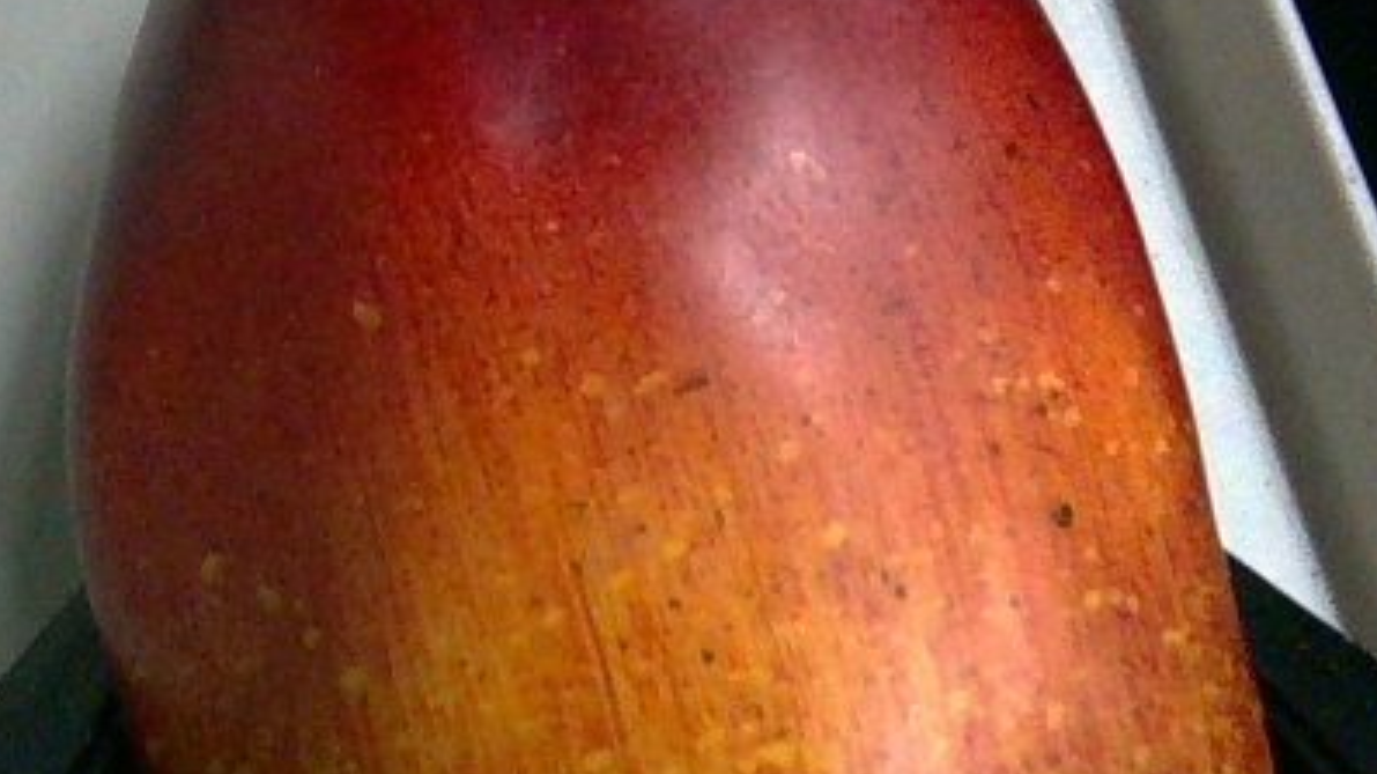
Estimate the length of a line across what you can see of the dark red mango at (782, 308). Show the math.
True size ≈ 5.4 cm
Opposite edges: (95, 308), (1160, 308)
Size in the image = 1160 - 95 = 1065 px
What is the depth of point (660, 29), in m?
0.066
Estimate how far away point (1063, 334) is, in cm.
6.5
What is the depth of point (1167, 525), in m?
0.065
